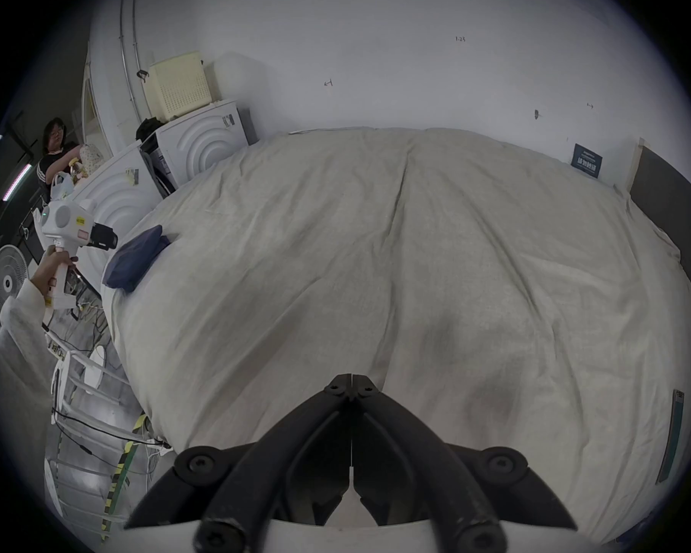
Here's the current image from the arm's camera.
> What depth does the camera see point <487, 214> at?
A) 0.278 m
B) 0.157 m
A
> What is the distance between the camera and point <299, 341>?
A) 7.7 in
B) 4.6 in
A
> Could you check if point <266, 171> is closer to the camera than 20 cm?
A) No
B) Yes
A
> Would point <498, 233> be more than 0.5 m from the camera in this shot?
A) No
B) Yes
A
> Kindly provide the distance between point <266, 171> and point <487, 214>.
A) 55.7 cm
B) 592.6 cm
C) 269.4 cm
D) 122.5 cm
A
